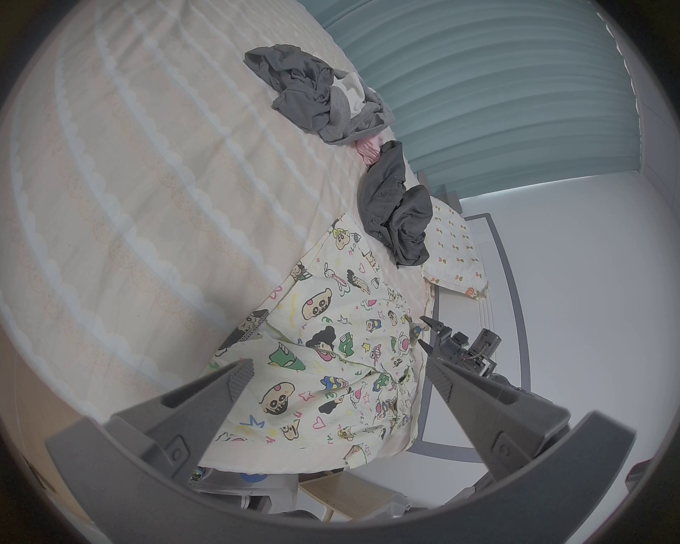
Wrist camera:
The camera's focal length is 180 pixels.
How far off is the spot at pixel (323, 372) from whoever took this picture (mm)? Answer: 226
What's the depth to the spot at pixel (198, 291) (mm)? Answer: 148
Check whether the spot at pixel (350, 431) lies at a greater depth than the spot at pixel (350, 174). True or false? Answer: False.
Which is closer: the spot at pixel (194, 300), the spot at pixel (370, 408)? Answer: spot at pixel (194, 300)
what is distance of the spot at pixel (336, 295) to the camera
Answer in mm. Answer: 262
